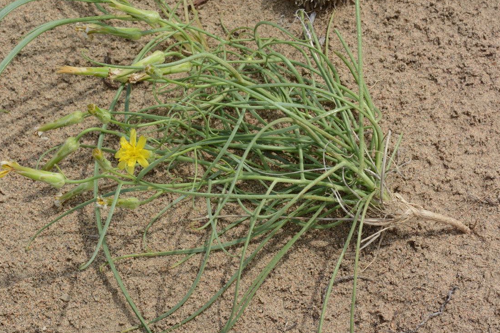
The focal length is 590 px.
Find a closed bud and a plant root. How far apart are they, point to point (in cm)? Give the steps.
Closed bud: at (61, 123), depth ≈ 23.3 cm
Plant root: at (411, 212), depth ≈ 25.6 cm
Gap across the image ≈ 15.0 cm
Depth gap = 25.6 - 23.3 = 2.3 cm
Total distance = sqrt(gap across the image^2 + depth gap^2) = sqrt(15.0^2 + 2.3^2) = 15.2 cm
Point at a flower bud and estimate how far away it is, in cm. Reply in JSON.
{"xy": [32, 174], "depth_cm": 22.2}
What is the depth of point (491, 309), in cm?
24.8
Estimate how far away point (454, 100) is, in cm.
28.1
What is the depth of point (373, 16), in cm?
30.3
